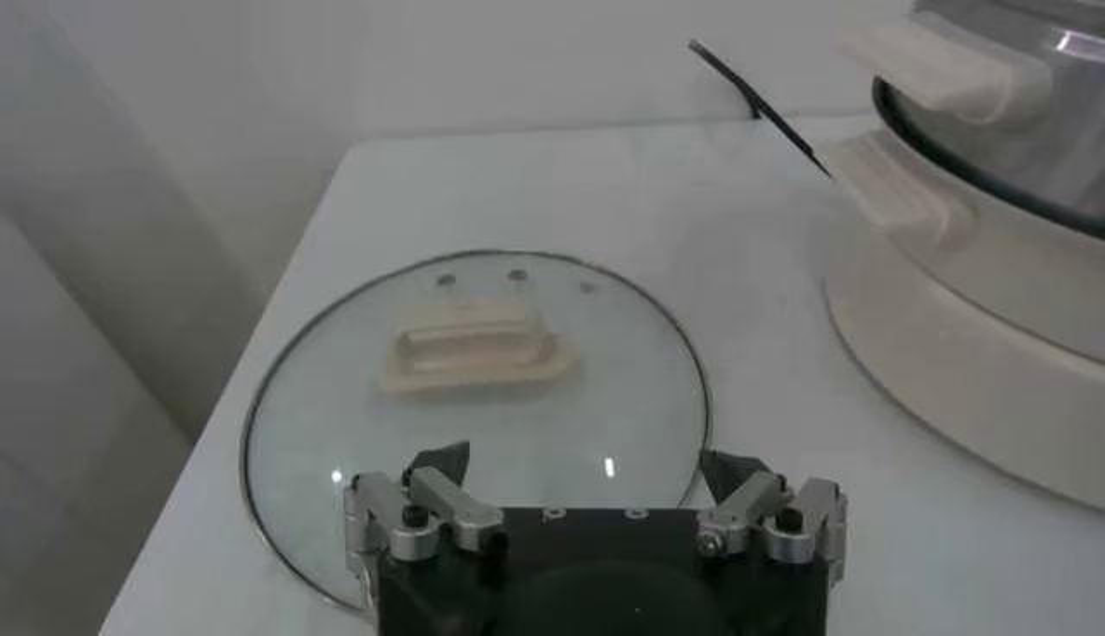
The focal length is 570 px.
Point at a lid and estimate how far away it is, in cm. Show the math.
Position in the image: (508, 351)
Edge pixels: (242, 481), (686, 340)
Apparent size = √((686 - 242)² + (481 - 340)²) = 466 px
Real size ≈ 28.4 cm
Distance = focal length × real size / apparent size = 570 × 28.4 / 466 = 34.7 cm
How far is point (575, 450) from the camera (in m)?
0.325
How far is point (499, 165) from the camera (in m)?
0.578
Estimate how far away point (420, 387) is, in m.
0.328
